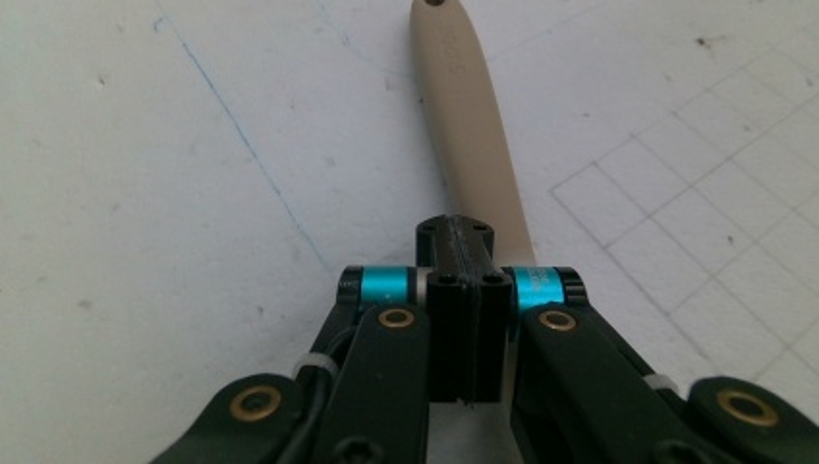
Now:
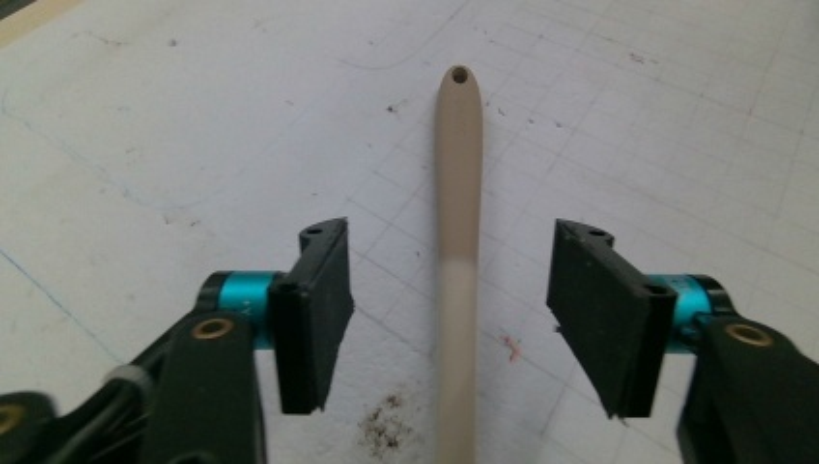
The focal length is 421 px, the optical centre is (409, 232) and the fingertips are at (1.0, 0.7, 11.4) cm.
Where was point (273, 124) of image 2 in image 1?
[539, 17]
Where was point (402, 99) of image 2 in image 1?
[719, 34]
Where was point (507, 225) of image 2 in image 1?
out of view
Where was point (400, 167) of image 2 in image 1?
[711, 117]
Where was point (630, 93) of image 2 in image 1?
out of view
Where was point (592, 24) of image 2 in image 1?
out of view
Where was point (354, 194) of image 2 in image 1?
[642, 132]
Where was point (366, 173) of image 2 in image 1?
[661, 110]
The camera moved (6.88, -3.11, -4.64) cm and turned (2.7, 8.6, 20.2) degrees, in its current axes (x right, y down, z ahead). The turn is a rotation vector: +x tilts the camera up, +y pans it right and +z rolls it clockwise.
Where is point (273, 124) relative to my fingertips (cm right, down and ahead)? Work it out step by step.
Same point in image 1: (539, 17)
Lens distortion: small
Without the rotation = (539, 17) rotated by (-2.7, -8.6, -20.2) degrees = (397, 26)
Shift in x = 397 - 273 = 124 px
Pixels from centre = 397 - 409 = -12 px
Depth = (focal length · move right - pixels from centre · move ahead) / shift = (421 · 6.88 - (-12) · (-4.64)) / 124 = (2896.48 - 55.68) / 124 = 2840.8 / 124 = 22.9 cm
Right of the camera = (x - centre x) · depth / focal length = (273 - 409) · 22.9 / 421 = -7.4 cm
Down from the camera = (y - centre y) · depth / focal length = (124 - 232) · 22.9 / 421 = -5.9 cm
From the fingertips = (right, down, depth) - fingertips = (-7.4, -5.9, 22.9) - (1.0, 0.7, 11.4) = (-8.4, -6.6, 11.5) cm
Between the fingers? no
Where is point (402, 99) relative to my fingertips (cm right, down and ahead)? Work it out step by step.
Same point in image 1: (719, 34)
Lens distortion: small
Without the rotation = (719, 34) rotated by (-2.7, -8.6, -20.2) degrees = (554, -3)
Shift in x = 554 - 402 = 152 px
Pixels from centre = 554 - 409 = 145 px
Depth = (focal length · move right - pixels from centre · move ahead) / shift = (421 · 6.88 - 145 · (-4.64)) / 152 = (2896.48 - (-672.8)) / 152 = 3569.28 / 152 = 23.5 cm
Right of the camera = (x - centre x) · depth / focal length = (402 - 409) · 23.5 / 421 = -0.4 cm
Down from the camera = (y - centre y) · depth / focal length = (99 - 232) · 23.5 / 421 = -7.4 cm
From the fingertips = (right, down, depth) - fingertips = (-0.4, -7.4, 23.5) - (1.0, 0.7, 11.4) = (-1.4, -8.1, 12.1) cm
Between the fingers? no
